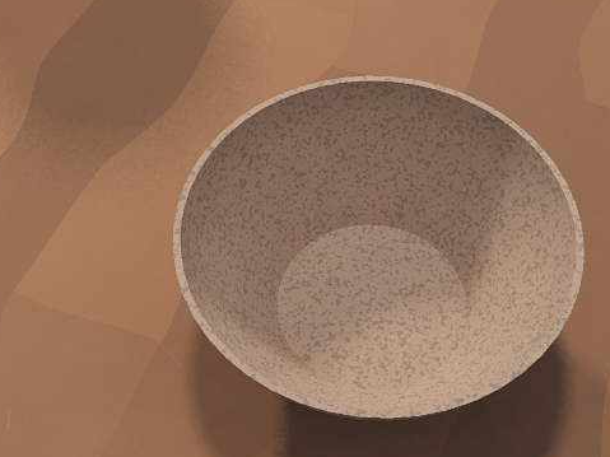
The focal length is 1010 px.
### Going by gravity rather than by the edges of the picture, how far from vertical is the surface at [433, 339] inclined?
Approx. 90°.

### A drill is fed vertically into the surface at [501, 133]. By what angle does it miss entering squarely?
Approx. 72°.

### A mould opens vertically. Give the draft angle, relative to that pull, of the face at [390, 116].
Approx. 27°.

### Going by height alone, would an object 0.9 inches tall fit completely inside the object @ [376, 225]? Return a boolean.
True

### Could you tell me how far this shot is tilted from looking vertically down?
Approx. 34°.

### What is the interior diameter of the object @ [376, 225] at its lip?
Approx. 3.8 inches.

